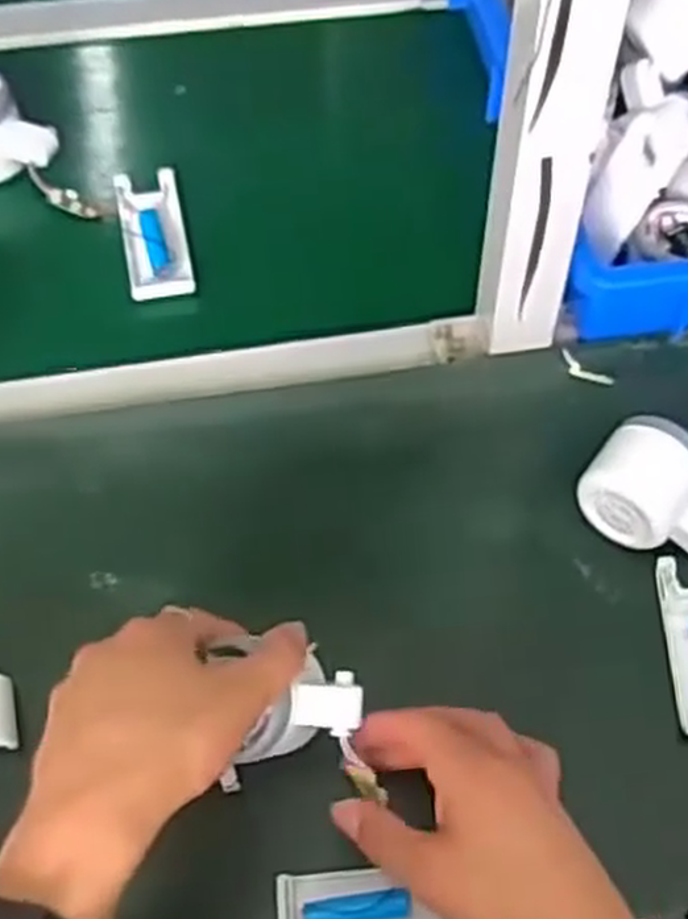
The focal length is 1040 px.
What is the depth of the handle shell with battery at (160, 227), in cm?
68.4
